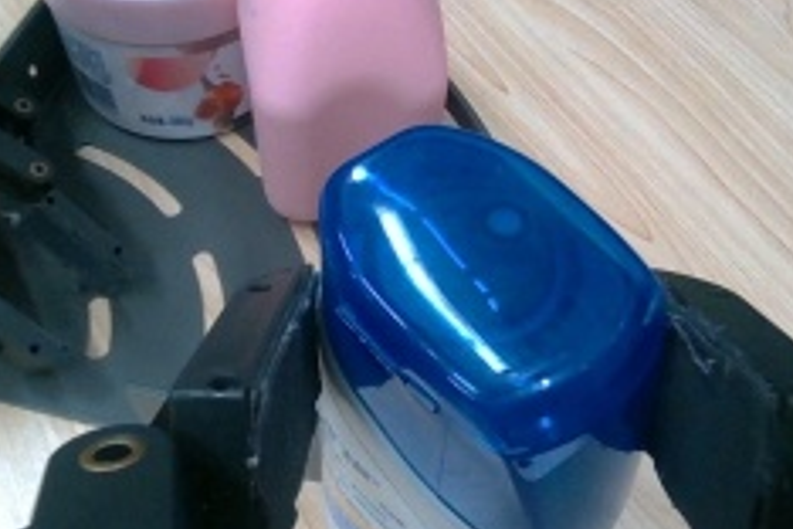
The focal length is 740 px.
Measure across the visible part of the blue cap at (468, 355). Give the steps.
Physical size ≈ 3.9 cm
Endpoints: (388, 436), (601, 223)
Size in pixels = sqrt((601 - 388)^2 + (436 - 223)^2) = 301 px
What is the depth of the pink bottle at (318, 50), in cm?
23.0
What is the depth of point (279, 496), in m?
0.084
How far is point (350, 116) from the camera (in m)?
0.236
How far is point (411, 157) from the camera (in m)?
0.099
